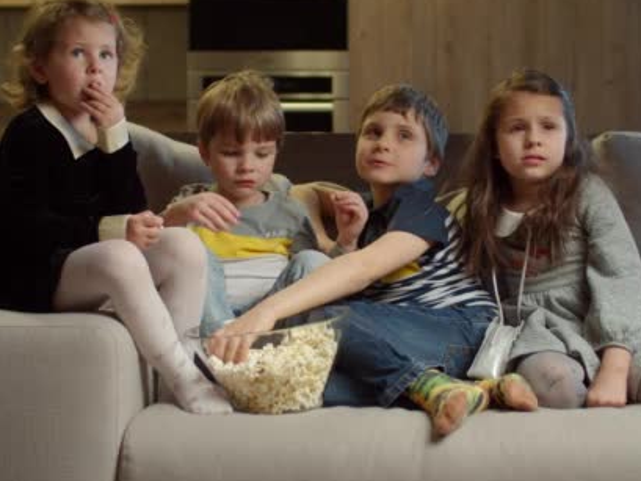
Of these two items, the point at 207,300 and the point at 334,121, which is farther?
the point at 334,121

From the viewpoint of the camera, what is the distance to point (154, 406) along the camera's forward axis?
1759 millimetres

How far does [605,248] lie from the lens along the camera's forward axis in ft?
6.51

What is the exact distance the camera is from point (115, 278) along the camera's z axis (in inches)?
68.1

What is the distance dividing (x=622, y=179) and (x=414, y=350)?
0.69m

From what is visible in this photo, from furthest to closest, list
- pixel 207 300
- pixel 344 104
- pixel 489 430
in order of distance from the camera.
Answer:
pixel 344 104
pixel 207 300
pixel 489 430

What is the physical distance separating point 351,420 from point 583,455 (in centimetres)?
32

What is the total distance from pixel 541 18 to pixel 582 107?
37 cm

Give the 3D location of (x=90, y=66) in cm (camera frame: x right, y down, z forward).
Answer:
(-38, -28, 196)

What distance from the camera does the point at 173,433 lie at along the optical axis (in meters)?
1.65

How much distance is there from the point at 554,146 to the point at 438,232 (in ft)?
0.83

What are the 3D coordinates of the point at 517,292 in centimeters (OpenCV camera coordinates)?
(34, 9, 207)

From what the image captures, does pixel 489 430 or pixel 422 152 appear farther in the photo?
pixel 422 152

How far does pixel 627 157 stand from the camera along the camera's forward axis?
2292mm

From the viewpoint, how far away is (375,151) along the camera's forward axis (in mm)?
2107

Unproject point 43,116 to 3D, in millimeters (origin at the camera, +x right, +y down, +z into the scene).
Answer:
(-454, -203, 1961)

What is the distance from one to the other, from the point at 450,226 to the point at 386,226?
0.12 m

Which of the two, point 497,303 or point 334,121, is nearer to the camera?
point 497,303

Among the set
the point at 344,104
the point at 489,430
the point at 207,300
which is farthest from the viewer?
the point at 344,104

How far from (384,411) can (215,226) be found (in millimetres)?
397

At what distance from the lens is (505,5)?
4456 millimetres

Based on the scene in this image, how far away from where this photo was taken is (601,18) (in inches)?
174

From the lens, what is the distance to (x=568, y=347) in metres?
1.89
